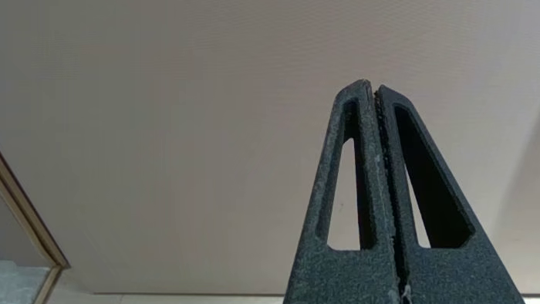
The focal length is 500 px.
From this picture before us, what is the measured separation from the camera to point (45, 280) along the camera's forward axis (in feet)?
3.333

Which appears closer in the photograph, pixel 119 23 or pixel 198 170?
pixel 119 23

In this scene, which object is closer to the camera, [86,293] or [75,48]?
[75,48]

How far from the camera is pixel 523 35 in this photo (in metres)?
0.502

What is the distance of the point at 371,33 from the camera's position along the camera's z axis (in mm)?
529

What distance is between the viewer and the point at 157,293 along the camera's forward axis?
0.969 m

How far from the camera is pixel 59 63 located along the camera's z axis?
62.0 cm

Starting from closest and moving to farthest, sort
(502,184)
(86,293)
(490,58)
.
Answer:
(490,58) → (502,184) → (86,293)

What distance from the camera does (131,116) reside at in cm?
66.4

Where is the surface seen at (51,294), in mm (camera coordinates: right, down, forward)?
(-403, 265, 1005)

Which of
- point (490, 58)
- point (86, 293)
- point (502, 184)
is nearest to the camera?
point (490, 58)

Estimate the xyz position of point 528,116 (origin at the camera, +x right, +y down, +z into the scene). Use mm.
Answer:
(312, -42, 572)

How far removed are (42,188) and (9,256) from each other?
12.84 inches

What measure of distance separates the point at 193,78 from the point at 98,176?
0.247 m

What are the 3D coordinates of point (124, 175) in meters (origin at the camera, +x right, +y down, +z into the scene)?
(-0.204, 0.033, 0.747)

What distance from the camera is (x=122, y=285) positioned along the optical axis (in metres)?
0.963

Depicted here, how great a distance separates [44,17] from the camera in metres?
0.578

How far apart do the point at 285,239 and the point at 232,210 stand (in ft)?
0.327

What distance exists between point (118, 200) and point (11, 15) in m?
0.313

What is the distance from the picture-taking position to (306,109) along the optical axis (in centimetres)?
61.6

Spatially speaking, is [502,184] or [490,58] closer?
[490,58]

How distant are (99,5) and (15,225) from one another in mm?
549

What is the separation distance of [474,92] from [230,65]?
11.25 inches
